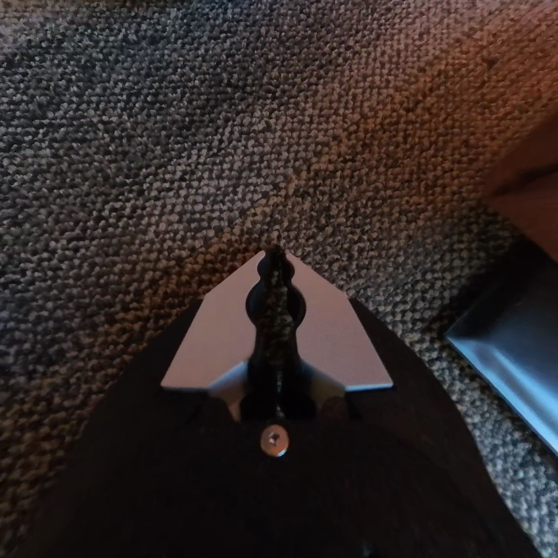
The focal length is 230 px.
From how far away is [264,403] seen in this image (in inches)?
5.16

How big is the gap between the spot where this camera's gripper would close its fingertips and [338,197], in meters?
0.061

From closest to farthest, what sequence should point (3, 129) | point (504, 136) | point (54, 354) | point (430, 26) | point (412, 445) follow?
point (412, 445)
point (54, 354)
point (3, 129)
point (504, 136)
point (430, 26)

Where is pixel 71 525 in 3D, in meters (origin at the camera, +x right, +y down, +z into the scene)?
(-0.035, 0.041, 0.039)

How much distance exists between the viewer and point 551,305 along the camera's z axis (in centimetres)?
14.4

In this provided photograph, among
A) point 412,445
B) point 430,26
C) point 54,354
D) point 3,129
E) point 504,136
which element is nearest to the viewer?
point 412,445

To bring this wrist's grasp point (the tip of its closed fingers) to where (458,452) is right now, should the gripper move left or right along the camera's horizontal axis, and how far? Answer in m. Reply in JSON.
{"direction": "right", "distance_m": 0.040}

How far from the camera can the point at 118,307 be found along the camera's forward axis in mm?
138

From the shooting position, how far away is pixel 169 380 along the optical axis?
6.5 centimetres

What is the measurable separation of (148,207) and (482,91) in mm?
276

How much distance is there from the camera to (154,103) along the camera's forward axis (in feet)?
0.558

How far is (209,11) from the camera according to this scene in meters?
0.192

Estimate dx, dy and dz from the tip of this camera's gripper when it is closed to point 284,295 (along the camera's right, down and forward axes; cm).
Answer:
(0.4, 2.5, -0.7)

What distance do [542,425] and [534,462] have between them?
0.98 inches

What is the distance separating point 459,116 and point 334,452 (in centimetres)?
25.0

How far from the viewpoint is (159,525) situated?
39 millimetres

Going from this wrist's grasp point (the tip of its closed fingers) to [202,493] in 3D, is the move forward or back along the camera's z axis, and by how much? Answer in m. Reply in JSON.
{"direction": "back", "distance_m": 0.110}

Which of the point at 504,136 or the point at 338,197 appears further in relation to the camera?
the point at 504,136

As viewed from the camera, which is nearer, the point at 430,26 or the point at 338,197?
the point at 338,197

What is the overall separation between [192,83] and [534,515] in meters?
0.347

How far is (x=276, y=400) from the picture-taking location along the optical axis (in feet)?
0.433

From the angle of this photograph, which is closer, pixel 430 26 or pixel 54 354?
pixel 54 354

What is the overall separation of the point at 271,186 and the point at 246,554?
6.48 inches

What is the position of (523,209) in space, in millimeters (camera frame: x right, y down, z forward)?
(143, -41, 137)

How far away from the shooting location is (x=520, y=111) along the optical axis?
190mm

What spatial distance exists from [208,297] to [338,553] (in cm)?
7.9

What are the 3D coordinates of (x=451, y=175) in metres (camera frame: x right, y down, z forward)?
(0.127, -0.076, 0.173)
